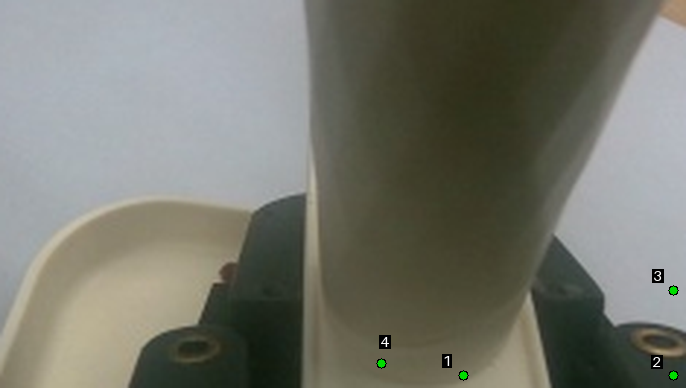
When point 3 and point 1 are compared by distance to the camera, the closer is point 1.
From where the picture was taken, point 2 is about 0.07 m away.
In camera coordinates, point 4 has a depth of 0.08 m.
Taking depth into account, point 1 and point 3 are 0.16 m apart.
